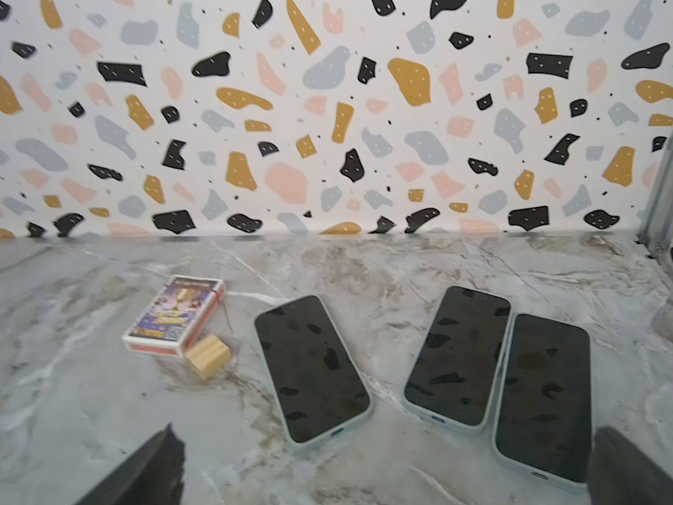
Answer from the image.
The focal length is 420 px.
[request] If tape were laid horizontally from the left edge of the picture, which would it reach only using more tape, the small wooden block seen at column 207, row 354 or the black phone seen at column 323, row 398?
[A] the black phone
[B] the small wooden block
[reply] [A]
[request] Which direction, left or right from the camera's perspective, does the small wooden block seen at column 207, row 354 travel if someone pushes it directly away from the black phone?
[A] right
[B] left
[reply] [B]
